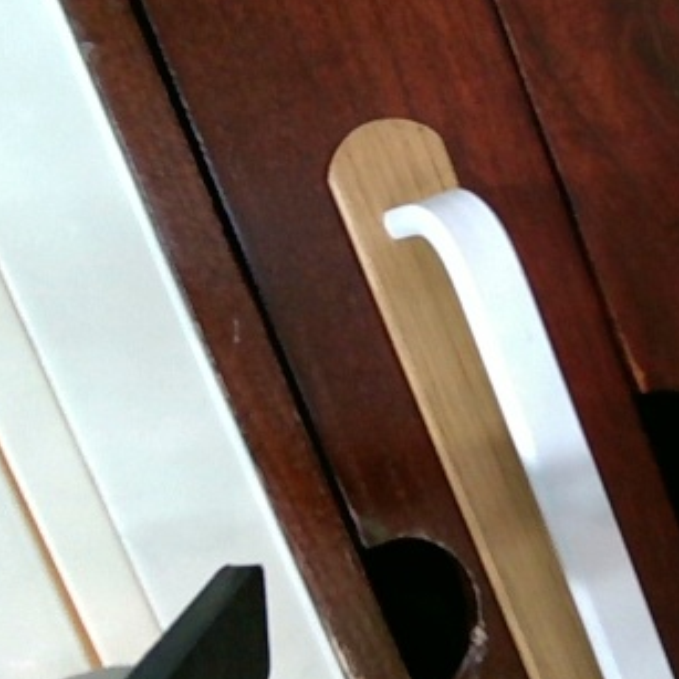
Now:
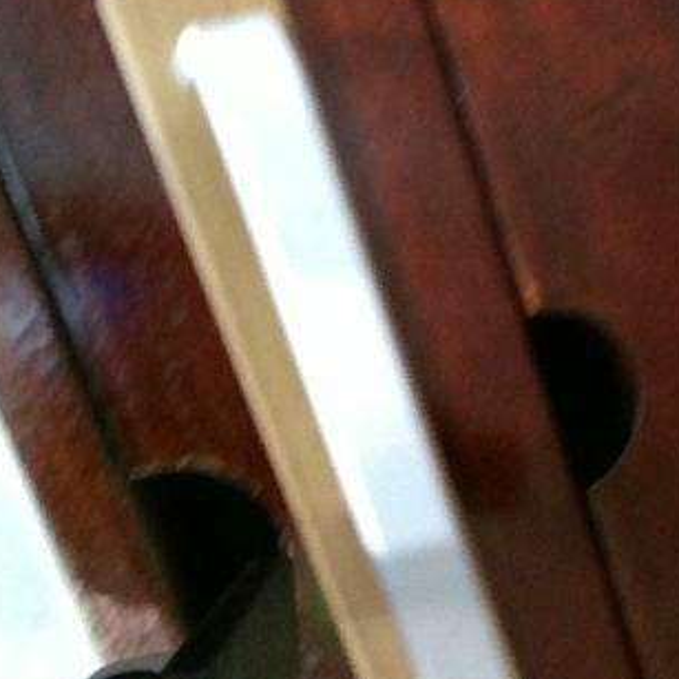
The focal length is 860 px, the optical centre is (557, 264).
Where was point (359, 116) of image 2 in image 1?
hidden
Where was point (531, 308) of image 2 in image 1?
[641, 389]
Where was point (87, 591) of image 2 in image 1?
[338, 646]
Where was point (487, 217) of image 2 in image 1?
[605, 321]
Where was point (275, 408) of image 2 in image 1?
[468, 486]
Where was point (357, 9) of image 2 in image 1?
[503, 169]
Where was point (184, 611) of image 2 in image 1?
[405, 657]
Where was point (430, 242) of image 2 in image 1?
[566, 344]
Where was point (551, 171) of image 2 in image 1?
[647, 279]
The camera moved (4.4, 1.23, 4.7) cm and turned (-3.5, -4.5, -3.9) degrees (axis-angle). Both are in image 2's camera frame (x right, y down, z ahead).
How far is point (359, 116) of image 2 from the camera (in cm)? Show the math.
In image 1: hidden, so can't triangulate
Depth by eye ≈ 16.6 cm
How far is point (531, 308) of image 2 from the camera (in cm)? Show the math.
In image 1: (641, 389)
Lens distortion: small
Without the rotation = (641, 389) rotated by (3.5, 4.5, 3.9) degrees = (702, 345)
Parallax in x = 702 - 531 = 171 px
Pixels from centre = 702 - 557 = 145 px
Depth = (focal length · move right - pixels from centre · move ahead) / parallax = (860 · 4.4 - 145 · 4.7) / 171 = (3784 - 681.5) / 171 = 3102.5 / 171 = 18.1 cm
